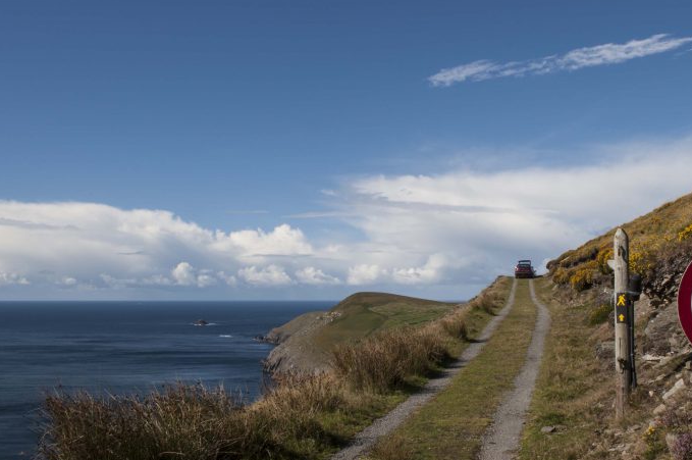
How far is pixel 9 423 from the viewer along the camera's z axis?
40657 millimetres

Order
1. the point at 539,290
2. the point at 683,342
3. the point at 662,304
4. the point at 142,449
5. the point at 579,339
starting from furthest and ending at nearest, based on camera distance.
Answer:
the point at 539,290
the point at 579,339
the point at 662,304
the point at 683,342
the point at 142,449

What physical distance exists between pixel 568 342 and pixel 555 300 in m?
19.0

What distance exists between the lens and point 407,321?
3533cm

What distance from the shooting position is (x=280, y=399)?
11743 mm

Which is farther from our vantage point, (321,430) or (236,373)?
(236,373)

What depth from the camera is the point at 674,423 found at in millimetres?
7250

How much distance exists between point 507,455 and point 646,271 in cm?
1018

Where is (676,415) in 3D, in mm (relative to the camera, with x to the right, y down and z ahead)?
(4261, 2397, 7381)

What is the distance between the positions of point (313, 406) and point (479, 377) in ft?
19.7

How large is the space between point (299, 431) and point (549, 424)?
4.49 m

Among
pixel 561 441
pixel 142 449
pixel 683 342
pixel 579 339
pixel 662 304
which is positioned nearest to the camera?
pixel 142 449

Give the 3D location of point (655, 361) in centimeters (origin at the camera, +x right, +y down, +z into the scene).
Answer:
(604, 257, 1121)

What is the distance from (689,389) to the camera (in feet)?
27.2

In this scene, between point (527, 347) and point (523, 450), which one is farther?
point (527, 347)

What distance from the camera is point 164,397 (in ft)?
30.5

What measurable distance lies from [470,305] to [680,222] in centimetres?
1543

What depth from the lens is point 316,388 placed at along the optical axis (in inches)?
502

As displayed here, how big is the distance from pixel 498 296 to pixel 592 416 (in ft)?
117

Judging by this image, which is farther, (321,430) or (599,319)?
(599,319)

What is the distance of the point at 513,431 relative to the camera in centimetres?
1065

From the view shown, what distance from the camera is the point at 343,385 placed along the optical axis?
48.6 ft

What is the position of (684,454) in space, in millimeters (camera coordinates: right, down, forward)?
(3542, 2350, 5973)
